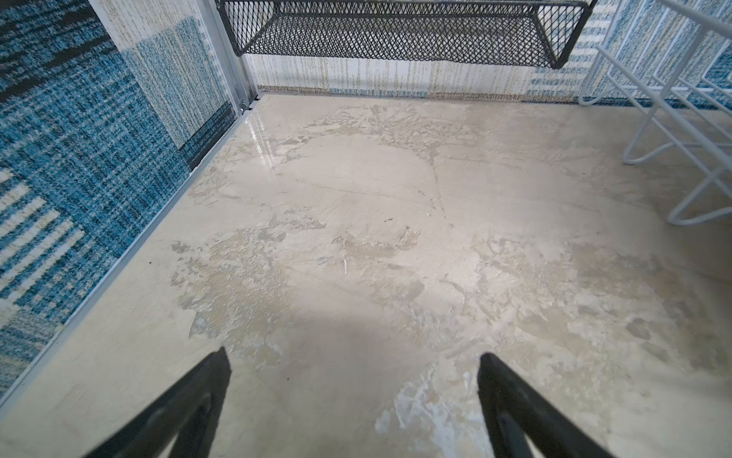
The dish rack at (496, 32): how far above or below the gripper axis, as the wrist camera sees it?
(a) down 13.6 cm (b) up 13.6 cm
b
Is the dish rack at (496, 32) still farther away than 49 cm along the line the tool tip is pointing?
(a) Yes (b) No
b
Where does the dish rack at (496, 32) sit, left or right, with respect to the gripper?
(a) left (b) right
b
